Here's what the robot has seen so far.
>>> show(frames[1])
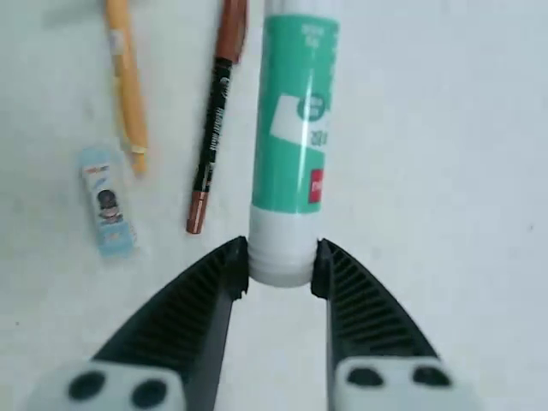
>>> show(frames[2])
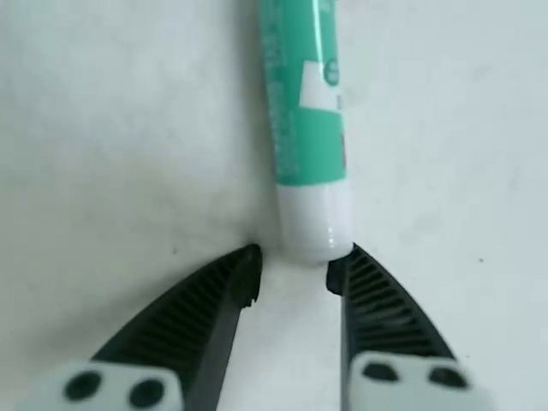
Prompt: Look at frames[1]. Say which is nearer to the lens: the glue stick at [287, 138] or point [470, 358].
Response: glue stick at [287, 138]

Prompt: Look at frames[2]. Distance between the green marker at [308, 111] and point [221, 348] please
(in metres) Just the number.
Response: 0.077

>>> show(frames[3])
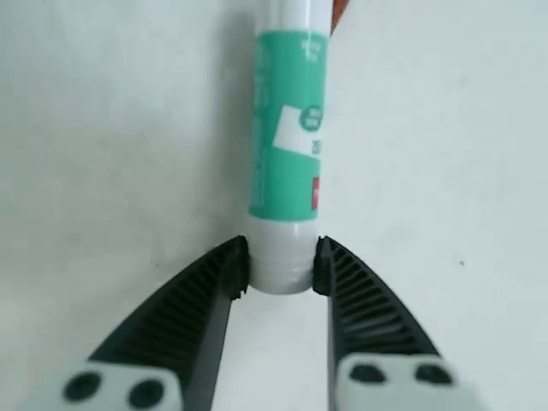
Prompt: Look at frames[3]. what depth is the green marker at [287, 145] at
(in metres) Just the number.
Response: 0.127

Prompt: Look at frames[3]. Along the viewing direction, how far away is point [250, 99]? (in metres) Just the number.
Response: 0.156

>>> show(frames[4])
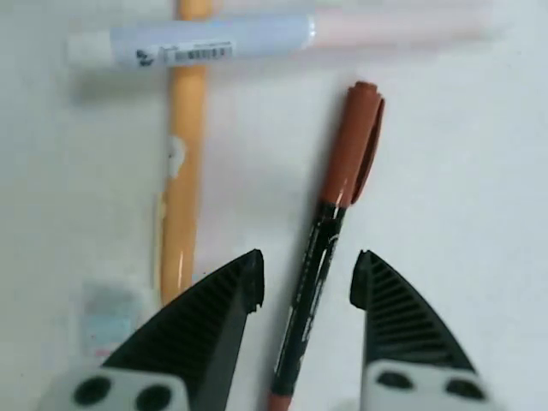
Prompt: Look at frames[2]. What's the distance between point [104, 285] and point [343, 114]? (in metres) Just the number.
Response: 0.111

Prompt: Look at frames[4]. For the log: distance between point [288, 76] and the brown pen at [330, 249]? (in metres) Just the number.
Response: 0.072

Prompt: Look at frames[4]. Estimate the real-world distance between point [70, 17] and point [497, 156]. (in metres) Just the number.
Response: 0.174

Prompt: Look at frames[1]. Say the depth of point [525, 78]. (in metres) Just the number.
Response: 0.283

